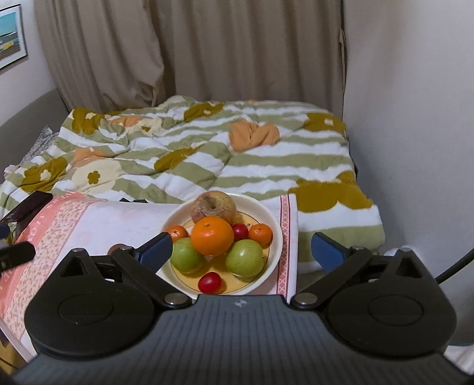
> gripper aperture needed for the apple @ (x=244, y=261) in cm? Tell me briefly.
5.2 cm, roughly.
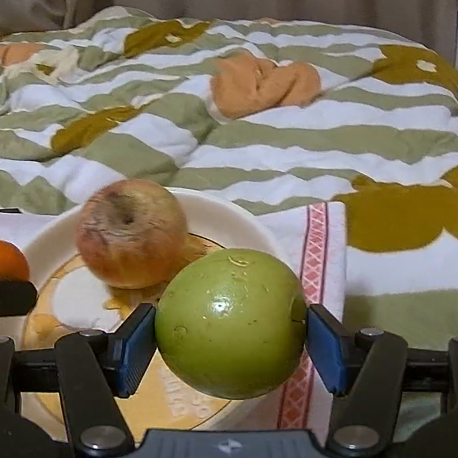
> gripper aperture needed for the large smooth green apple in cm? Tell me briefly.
4.5 cm, roughly.
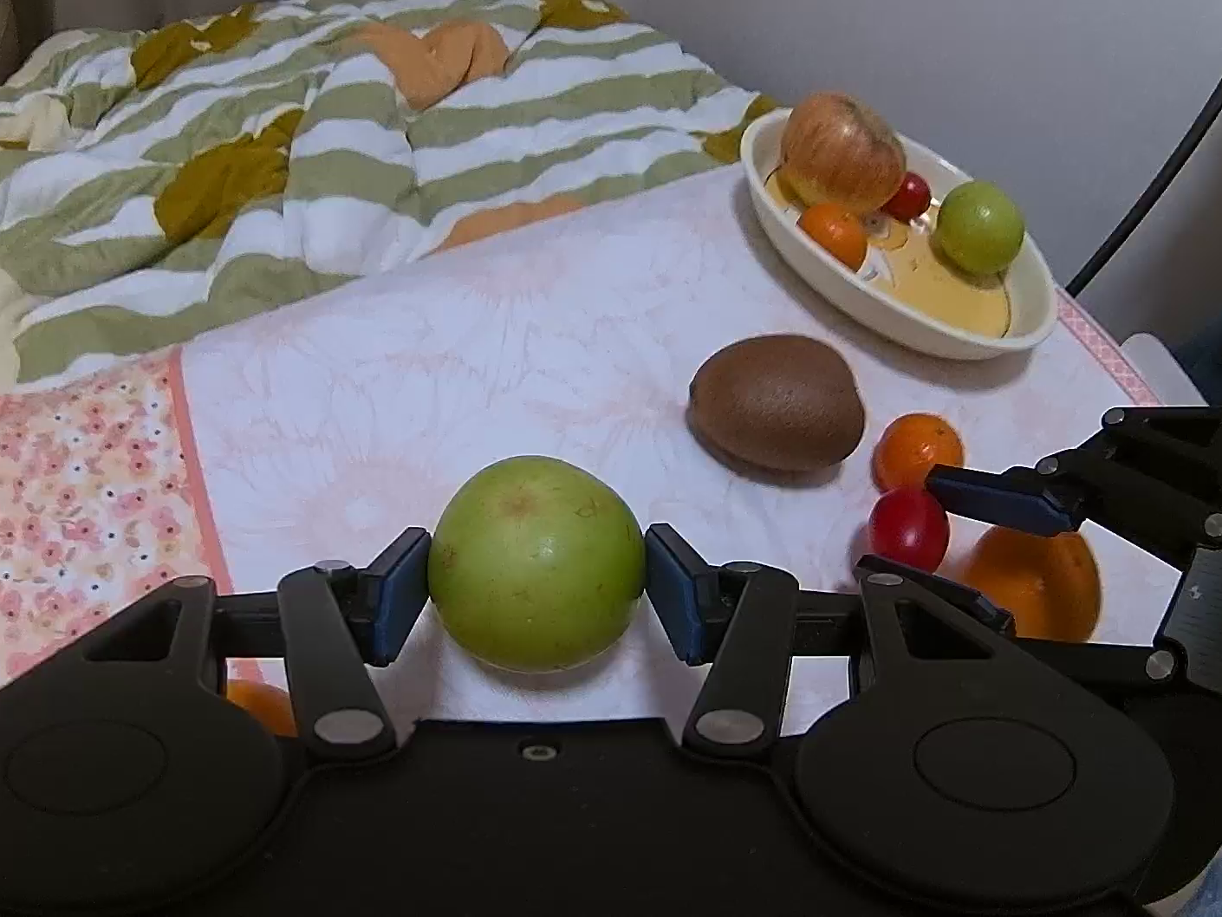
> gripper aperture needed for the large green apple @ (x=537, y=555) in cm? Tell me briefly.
4.7 cm, roughly.
